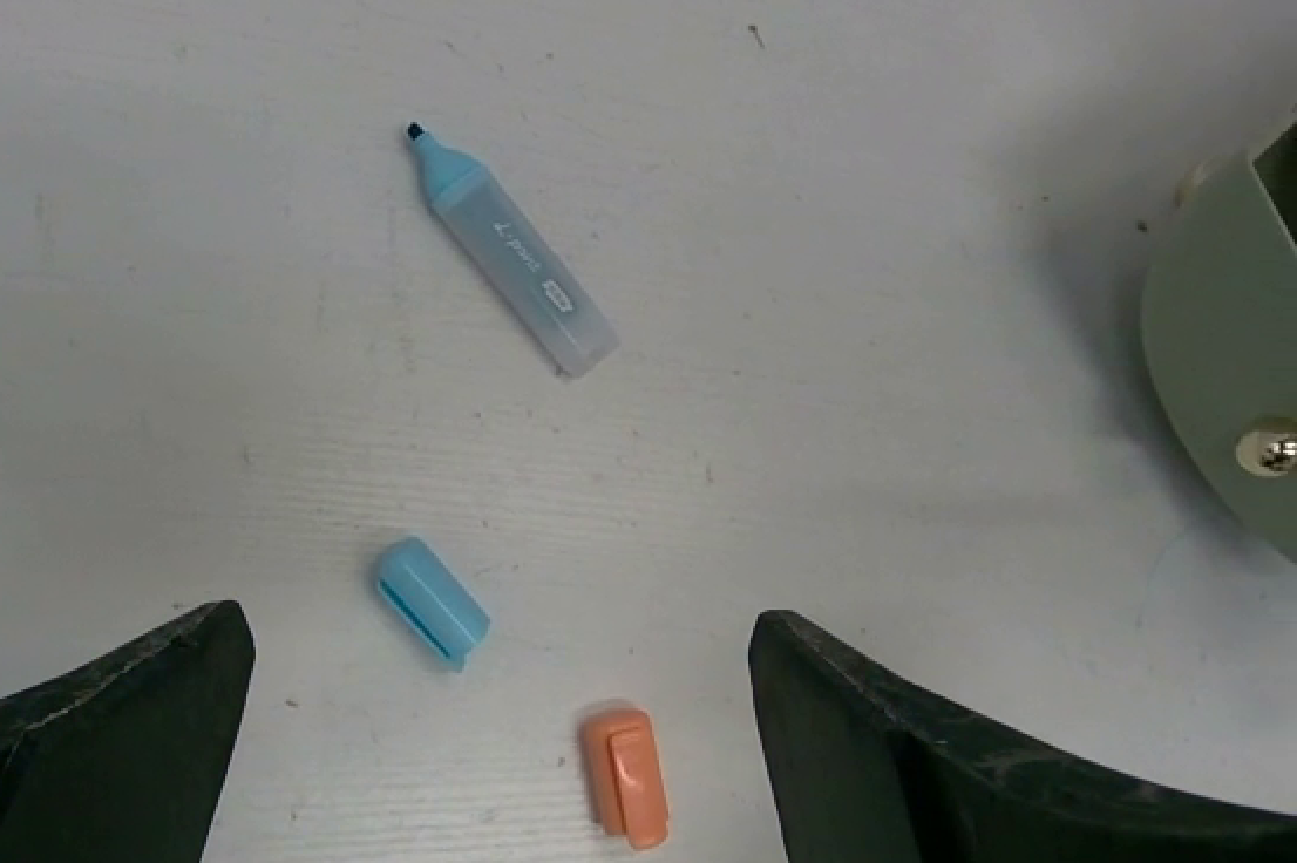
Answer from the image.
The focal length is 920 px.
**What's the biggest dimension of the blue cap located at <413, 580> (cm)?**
4.1 centimeters

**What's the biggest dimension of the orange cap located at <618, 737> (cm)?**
4.6 centimeters

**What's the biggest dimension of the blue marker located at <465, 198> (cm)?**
10.3 centimeters

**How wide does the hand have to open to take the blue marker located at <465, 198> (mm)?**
23 millimeters

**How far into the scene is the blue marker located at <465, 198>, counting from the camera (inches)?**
12.4 inches

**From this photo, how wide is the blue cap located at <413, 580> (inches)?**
0.8 inches

